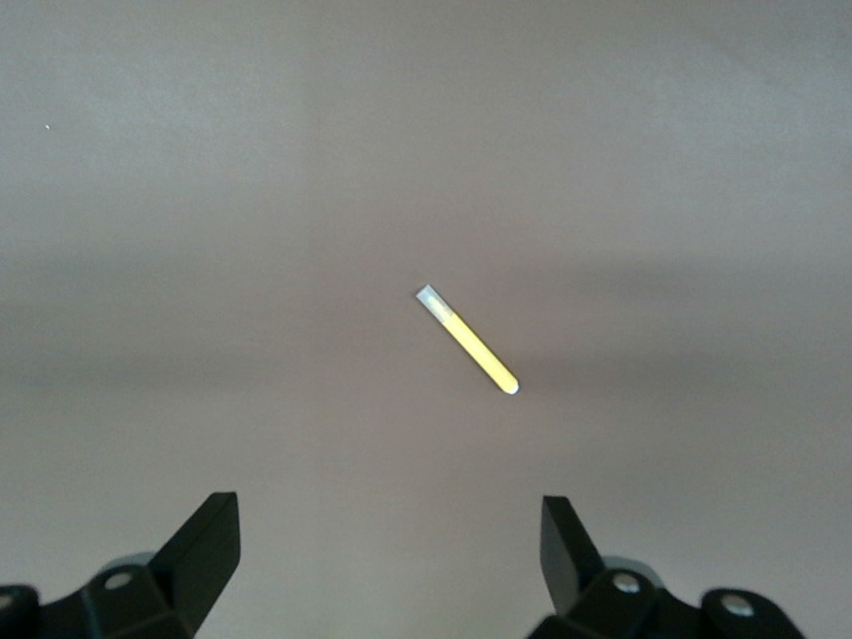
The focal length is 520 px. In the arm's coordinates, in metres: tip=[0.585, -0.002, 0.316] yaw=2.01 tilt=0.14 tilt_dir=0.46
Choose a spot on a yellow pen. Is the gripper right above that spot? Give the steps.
Yellow pen: pixel (427, 296)
Spot straight below the gripper: (412, 299)
Error right in the picture ≈ 0.014 m
Error up in the picture ≈ 0.003 m
Picture right, in the arm's axes = (cos(yaw), sin(yaw)) = (cos(2.01), sin(2.01)) = (-0.425, 0.905)
Picture up, in the arm's axes = (-sin(yaw), cos(yaw)) = (-0.905, -0.425)
Move = error right * picture right + error up * picture up = 0.014 * (-0.425, 0.905) + 0.003 * (-0.905, -0.425) = (-0.009, 0.011) m
Target = tip + move = (0.585, -0.002) + (-0.009, 0.011) = (0.576, 0.009) m
Distance to move = sqrt((-0.009)^2 + 0.011^2) = 0.014 m
Lined up (within 0.02 m)? 0.014 < 0.02, so yes
